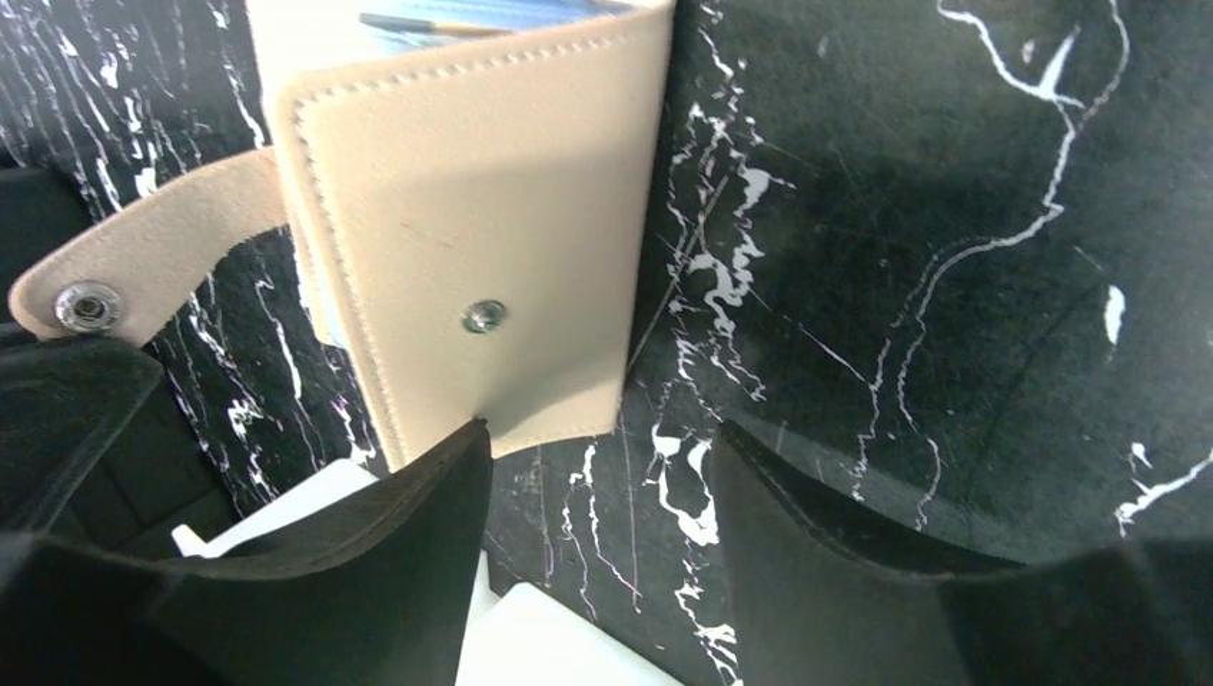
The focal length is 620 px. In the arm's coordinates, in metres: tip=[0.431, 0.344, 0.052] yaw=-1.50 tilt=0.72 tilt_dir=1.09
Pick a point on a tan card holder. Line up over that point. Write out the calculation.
Tan card holder: pixel (452, 170)
Spot straight below the gripper: (661, 377)
Offset right in the image ≈ -0.014 m
Offset up in the image ≈ 0.064 m
Image right, in the arm's axes = (cos(yaw), sin(yaw)) = (cos(-1.50), sin(-1.50)) = (0.071, -0.997)
Image up, in the arm's axes = (-sin(yaw), cos(yaw)) = (0.997, 0.071)
Move = offset right × image right + offset up × image up = -0.014 × (0.071, -0.997) + 0.064 × (0.997, 0.071) = (0.063, 0.019) m
Target = tip + move = (0.431, 0.344) + (0.063, 0.019) = (0.494, 0.363) m
Length of the move = √(0.063² + 0.019²) = 0.066 m
Lined up to begin with (within 0.02 m)? 0.066 ≥ 0.02, so no
